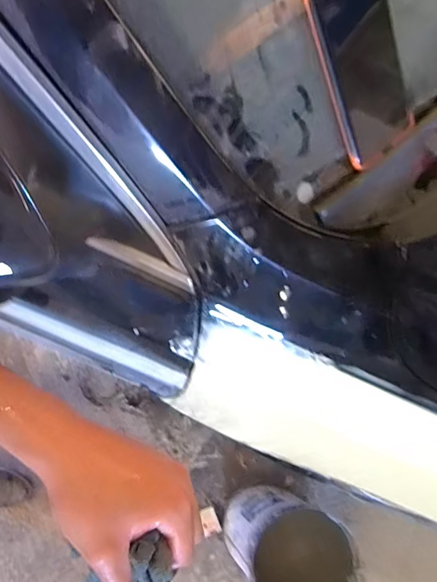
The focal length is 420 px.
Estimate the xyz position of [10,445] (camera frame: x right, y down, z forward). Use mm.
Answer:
(-141, 105, 253)

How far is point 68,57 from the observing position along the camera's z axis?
11.33 inches

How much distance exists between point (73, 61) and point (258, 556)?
1.018 metres

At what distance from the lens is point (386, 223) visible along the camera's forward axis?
0.474m

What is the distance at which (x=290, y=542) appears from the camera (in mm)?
919

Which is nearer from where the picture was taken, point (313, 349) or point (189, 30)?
point (189, 30)

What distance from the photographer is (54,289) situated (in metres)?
0.440

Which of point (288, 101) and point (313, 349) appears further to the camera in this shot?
point (313, 349)

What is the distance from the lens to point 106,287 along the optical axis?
17.11 inches

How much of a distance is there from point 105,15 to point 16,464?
4.021 feet

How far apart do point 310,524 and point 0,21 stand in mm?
1015

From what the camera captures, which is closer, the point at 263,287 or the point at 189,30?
the point at 189,30

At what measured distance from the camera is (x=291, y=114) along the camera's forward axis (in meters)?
0.383

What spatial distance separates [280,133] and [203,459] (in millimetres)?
1145

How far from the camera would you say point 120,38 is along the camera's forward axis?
289mm

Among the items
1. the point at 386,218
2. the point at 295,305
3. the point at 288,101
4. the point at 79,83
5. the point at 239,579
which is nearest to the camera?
the point at 79,83

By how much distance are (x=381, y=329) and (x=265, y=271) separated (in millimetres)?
131

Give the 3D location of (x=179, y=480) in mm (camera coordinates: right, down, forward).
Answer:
(-30, 139, 286)

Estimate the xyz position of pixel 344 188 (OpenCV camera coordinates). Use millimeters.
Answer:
(108, -89, 420)

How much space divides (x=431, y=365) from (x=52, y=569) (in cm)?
122.7

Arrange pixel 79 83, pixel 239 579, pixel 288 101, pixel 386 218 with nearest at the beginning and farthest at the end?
pixel 79 83, pixel 288 101, pixel 386 218, pixel 239 579

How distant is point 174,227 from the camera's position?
37.8cm

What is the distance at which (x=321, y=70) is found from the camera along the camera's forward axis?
0.394 metres
